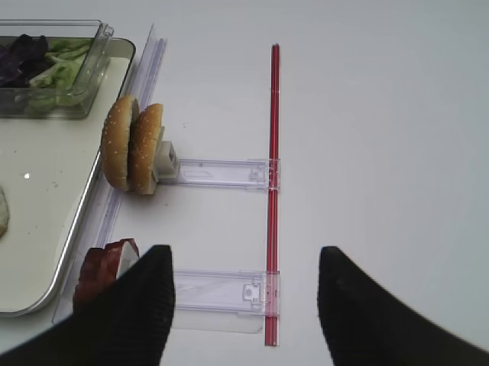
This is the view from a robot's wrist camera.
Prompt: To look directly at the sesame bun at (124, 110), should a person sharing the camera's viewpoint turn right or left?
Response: left

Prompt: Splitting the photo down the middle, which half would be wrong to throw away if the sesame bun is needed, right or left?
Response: left

